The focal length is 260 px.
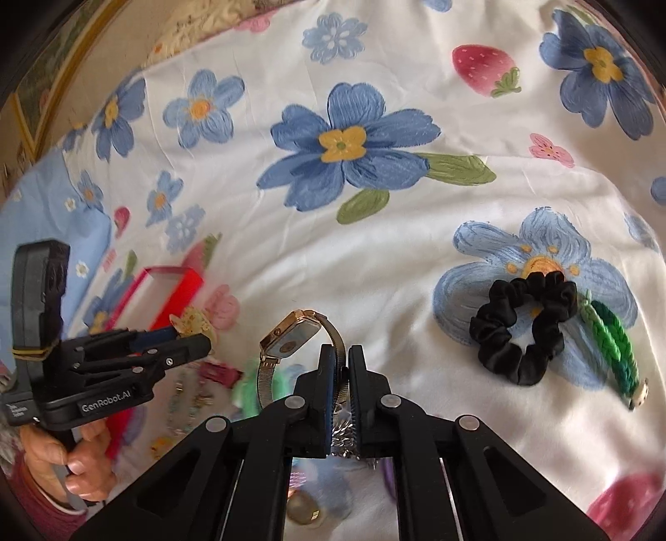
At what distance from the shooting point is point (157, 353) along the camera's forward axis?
0.12 metres

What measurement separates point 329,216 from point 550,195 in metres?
0.25

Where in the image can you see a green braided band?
(612, 346)

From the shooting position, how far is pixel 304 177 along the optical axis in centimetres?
34.3

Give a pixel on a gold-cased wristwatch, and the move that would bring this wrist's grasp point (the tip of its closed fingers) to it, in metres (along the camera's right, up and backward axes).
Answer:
(291, 337), offset (-0.027, 0.007, -0.007)

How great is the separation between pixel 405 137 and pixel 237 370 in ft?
1.14

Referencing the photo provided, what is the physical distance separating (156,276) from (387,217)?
0.39 metres

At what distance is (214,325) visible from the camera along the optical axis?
0.747ft

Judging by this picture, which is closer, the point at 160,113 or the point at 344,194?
the point at 344,194

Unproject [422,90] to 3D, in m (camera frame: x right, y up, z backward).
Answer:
(0.136, 0.314, -0.309)

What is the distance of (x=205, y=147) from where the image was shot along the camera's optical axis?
15.75 inches

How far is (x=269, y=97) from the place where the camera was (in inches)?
13.68

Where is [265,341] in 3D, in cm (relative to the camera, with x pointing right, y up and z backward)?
(-4.0, -3.2, -13.5)

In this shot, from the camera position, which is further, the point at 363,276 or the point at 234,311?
the point at 234,311

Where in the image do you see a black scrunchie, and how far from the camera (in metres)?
(520, 329), 0.121 metres

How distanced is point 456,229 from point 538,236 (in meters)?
0.08

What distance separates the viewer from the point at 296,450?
0.06m

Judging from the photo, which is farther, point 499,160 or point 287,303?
point 499,160

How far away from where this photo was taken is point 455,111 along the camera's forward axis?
299 millimetres

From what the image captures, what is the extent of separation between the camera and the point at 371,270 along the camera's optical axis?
0.20 metres
